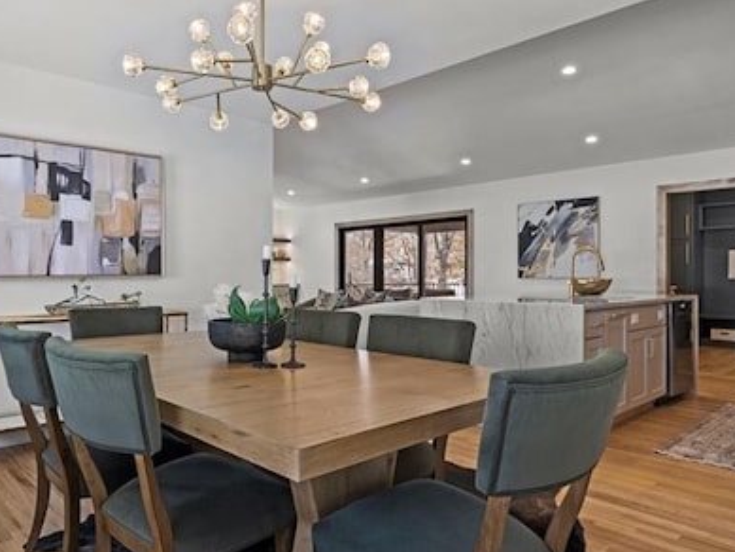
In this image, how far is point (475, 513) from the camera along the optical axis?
158 cm

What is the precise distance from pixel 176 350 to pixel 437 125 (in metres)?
5.23

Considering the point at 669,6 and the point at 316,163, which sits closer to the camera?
the point at 669,6

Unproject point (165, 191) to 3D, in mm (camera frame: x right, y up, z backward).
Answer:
(-1521, 630, -4204)

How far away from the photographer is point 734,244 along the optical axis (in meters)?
9.23

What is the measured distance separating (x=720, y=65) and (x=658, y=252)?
7.92 ft

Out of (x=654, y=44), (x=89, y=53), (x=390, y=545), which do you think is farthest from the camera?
(x=654, y=44)

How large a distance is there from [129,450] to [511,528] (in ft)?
3.15

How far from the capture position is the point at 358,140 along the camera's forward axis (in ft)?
24.9

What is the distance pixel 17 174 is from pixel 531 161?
598 centimetres

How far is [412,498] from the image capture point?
1.63m

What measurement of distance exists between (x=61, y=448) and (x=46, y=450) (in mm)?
247

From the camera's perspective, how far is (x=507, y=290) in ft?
27.4

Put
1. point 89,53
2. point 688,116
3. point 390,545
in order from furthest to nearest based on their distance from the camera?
1. point 688,116
2. point 89,53
3. point 390,545

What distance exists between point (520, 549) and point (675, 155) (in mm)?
6656

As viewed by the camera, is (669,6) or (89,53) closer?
(89,53)

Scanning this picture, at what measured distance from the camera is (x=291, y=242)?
11.2 m

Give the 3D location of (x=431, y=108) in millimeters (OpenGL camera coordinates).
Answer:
(658, 1821, -6575)

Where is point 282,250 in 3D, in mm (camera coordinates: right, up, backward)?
(-1687, 491, -11220)

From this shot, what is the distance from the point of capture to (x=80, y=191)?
12.0ft

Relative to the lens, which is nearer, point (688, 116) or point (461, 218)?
point (688, 116)

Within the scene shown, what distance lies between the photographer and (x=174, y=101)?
2.55m

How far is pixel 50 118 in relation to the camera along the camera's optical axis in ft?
11.6
